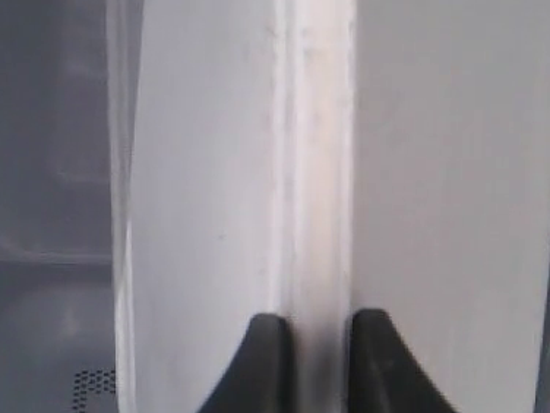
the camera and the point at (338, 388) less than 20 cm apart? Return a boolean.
true
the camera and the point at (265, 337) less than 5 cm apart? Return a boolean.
false
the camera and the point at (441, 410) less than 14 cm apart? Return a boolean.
true
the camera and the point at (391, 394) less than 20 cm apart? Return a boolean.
true
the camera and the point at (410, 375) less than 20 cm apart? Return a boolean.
true
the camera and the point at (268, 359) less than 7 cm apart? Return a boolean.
false
